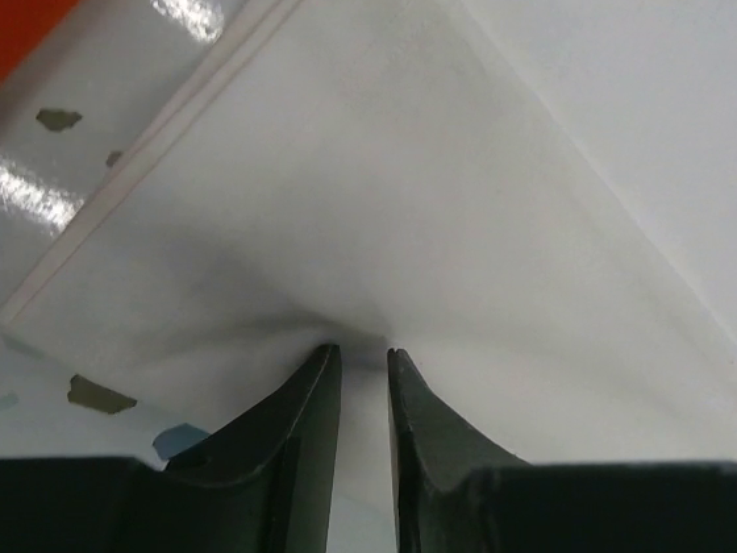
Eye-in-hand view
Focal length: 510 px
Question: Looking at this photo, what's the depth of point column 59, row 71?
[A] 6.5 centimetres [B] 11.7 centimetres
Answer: [B]

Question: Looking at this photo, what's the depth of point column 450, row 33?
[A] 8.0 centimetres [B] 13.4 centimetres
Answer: [B]

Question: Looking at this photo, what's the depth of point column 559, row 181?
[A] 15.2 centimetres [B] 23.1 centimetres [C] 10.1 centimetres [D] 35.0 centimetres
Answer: [A]

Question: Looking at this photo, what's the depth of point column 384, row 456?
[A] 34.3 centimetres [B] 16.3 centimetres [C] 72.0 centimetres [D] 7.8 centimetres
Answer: [B]

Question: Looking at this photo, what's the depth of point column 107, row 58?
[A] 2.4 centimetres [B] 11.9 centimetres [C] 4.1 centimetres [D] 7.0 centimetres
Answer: [B]

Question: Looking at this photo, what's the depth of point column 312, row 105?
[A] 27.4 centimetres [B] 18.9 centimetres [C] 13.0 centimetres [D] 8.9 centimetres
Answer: [C]

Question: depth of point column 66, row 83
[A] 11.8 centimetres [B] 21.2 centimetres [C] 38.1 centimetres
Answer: [A]

